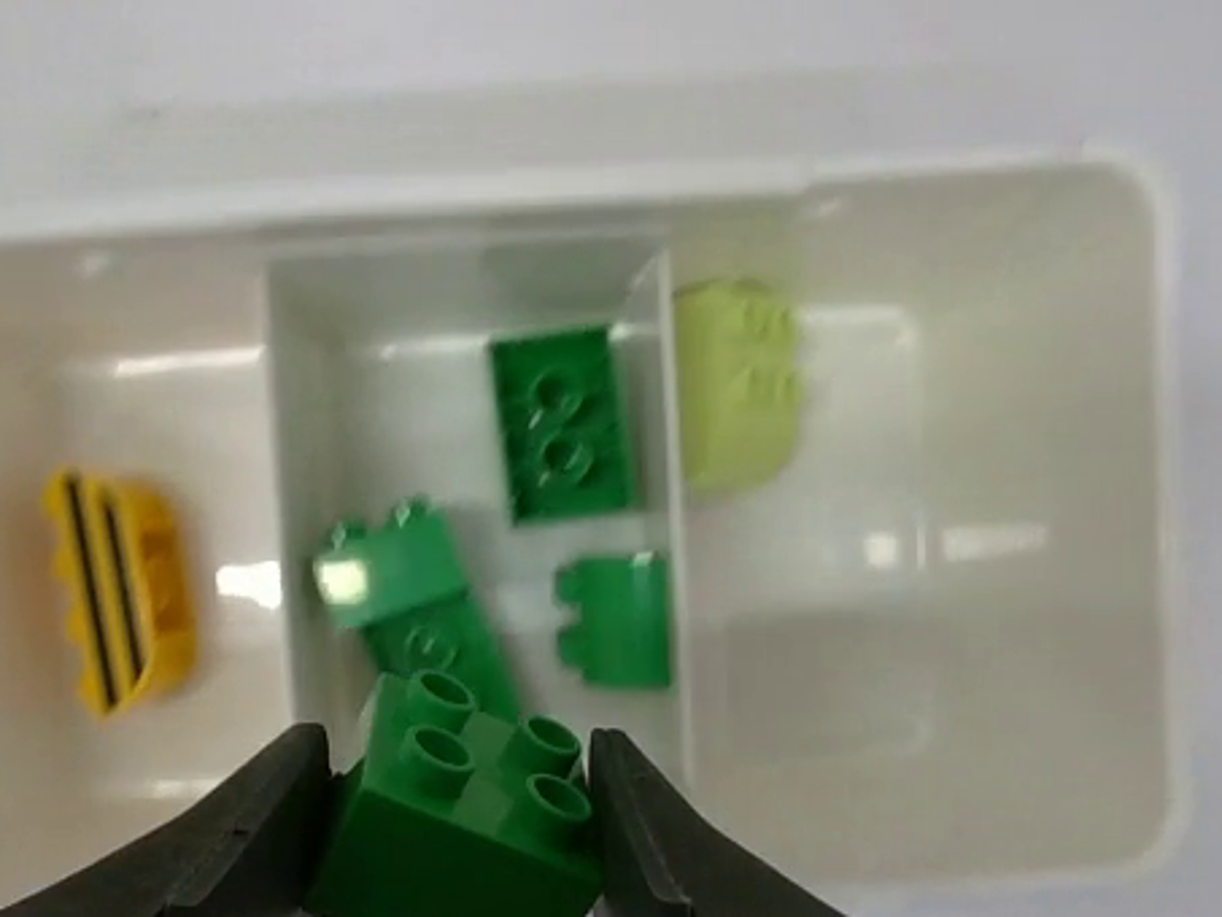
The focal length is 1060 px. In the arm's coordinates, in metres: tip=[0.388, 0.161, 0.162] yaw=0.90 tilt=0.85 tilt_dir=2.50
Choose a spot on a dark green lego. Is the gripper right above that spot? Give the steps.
Dark green lego: pixel (459, 856)
Going straight down, the gripper lands at: (457, 753)
Error right in the picture ≈ 0.003 m
Error up in the picture ≈ -0.007 m
Picture right, in the arm's axes = (cos(yaw), sin(yaw)) = (cos(0.90), sin(0.90)) = (0.622, 0.783)
Picture up, in the arm's axes = (-sin(yaw), cos(yaw)) = (-0.783, 0.622)
Move = error right × picture right + error up × picture up = 0.003 × (0.622, 0.783) + (-0.007) × (-0.783, 0.622) = (0.007, -0.002) m
Goal = tip + move = (0.388, 0.161) + (0.007, -0.002) = (0.395, 0.159) m
Length of the move = √(0.007² + (-0.002)²) = 0.007 m
Lined up (within 0.02 m)? 0.007 < 0.02, so yes
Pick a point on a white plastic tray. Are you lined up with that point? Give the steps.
White plastic tray: pixel (921, 694)
Going straight down, the gripper lands at: (457, 753)
Error right in the picture ≈ 0.117 m
Error up in the picture ≈ -0.006 m (measured in the arm's xy plane; from this camera angle, the point appears above the landing spot)
Picture right, in the arm's axes = (cos(yaw), sin(yaw)) = (cos(0.90), sin(0.90)) = (0.622, 0.783)
Picture up, in the arm's axes = (-sin(yaw), cos(yaw)) = (-0.783, 0.622)
Move = error right × picture right + error up × picture up = 0.117 × (0.622, 0.783) + (-0.006) × (-0.783, 0.622) = (0.077, 0.088) m
Goal = tip + move = (0.388, 0.161) + (0.077, 0.088) = (0.465, 0.249) m
Length of the move = √(0.077² + 0.088²) = 0.117 m
Lined up (within 0.02 m)? 0.117 ≥ 0.02, so no
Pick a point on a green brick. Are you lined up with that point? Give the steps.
Green brick: pixel (616, 645)
Going straight down, the gripper lands at: (457, 753)
Error right in the picture ≈ 0.028 m
Error up in the picture ≈ 0.011 m
Picture right, in the arm's axes = (cos(yaw), sin(yaw)) = (cos(0.90), sin(0.90)) = (0.622, 0.783)
Picture up, in the arm's axes = (-sin(yaw), cos(yaw)) = (-0.783, 0.622)
Move = error right × picture right + error up × picture up = 0.028 × (0.622, 0.783) + 0.011 × (-0.783, 0.622) = (0.009, 0.029) m
Goal = tip + move = (0.388, 0.161) + (0.009, 0.029) = (0.397, 0.190) m
Length of the move = √(0.009² + 0.029²) = 0.030 m
Lined up (within 0.02 m)? 0.030 ≥ 0.02, so no
